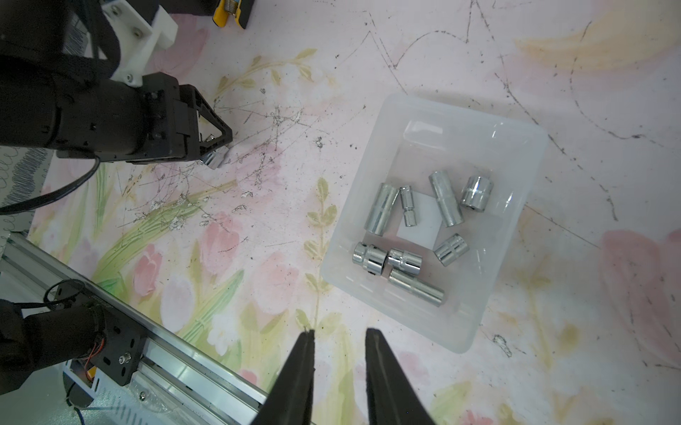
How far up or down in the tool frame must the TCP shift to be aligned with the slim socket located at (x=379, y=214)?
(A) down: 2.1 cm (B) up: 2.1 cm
A
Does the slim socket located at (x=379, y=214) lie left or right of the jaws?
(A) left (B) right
B
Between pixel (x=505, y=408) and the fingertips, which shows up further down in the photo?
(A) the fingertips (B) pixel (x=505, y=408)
B
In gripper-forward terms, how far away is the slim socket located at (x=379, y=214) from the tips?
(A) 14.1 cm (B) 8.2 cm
A
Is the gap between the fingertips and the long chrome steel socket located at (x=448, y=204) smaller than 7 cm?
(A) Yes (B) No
B
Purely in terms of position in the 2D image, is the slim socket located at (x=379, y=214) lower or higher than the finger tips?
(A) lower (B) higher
B
